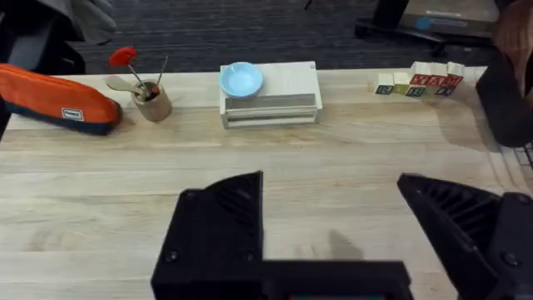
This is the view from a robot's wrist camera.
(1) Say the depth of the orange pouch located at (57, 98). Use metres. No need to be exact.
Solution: ~0.54 m
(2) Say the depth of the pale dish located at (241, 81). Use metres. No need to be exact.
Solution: ~0.56 m
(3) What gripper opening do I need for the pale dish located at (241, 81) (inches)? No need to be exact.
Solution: ~3 in
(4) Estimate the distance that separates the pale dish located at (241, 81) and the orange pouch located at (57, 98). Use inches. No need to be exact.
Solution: ~13 in
